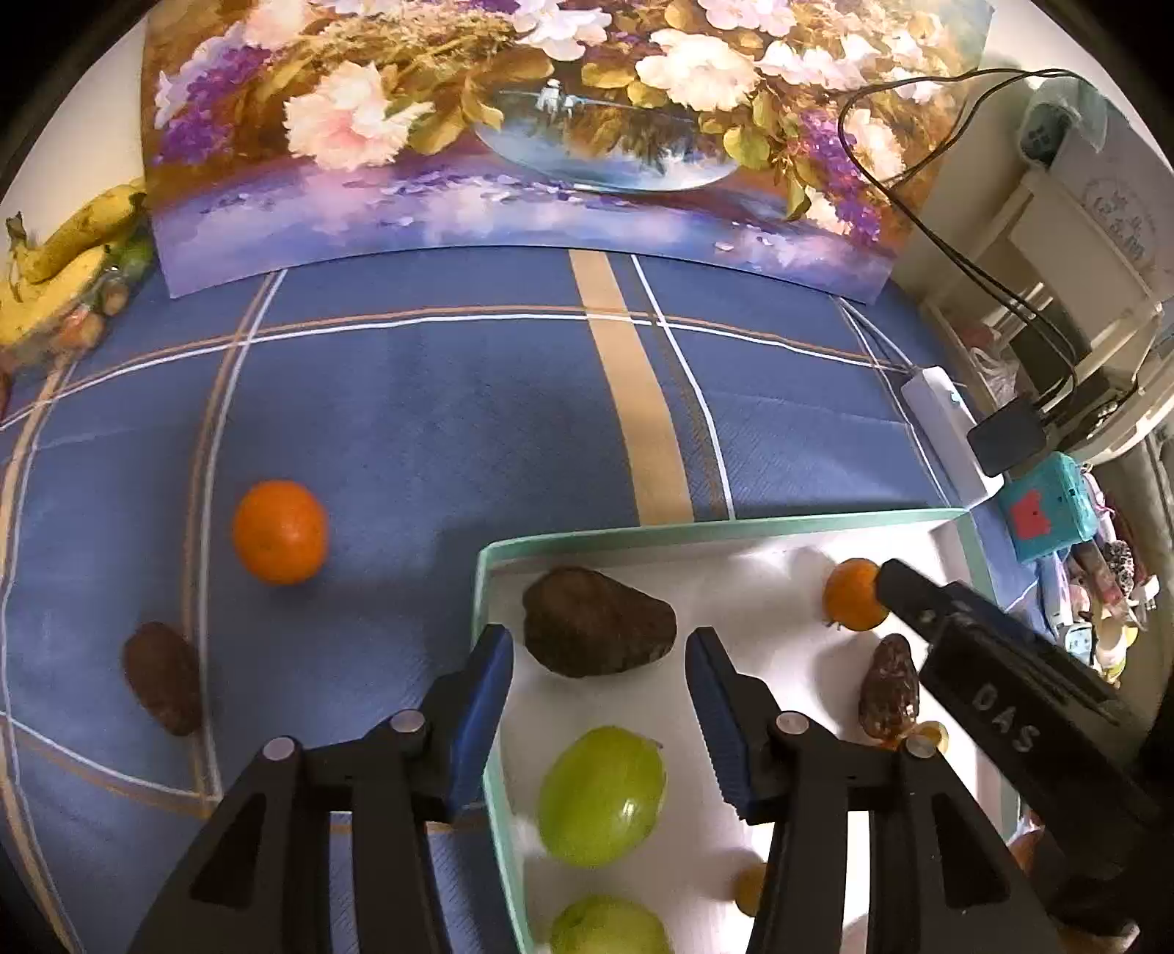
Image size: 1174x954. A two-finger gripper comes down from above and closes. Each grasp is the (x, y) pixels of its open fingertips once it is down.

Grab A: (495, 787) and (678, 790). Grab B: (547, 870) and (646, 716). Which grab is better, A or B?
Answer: B

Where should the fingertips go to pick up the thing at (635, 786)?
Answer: [[577, 876], [613, 699]]

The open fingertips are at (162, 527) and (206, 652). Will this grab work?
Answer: No

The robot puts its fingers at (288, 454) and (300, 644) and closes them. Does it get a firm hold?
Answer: Yes

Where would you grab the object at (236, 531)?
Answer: [[242, 601], [335, 484]]

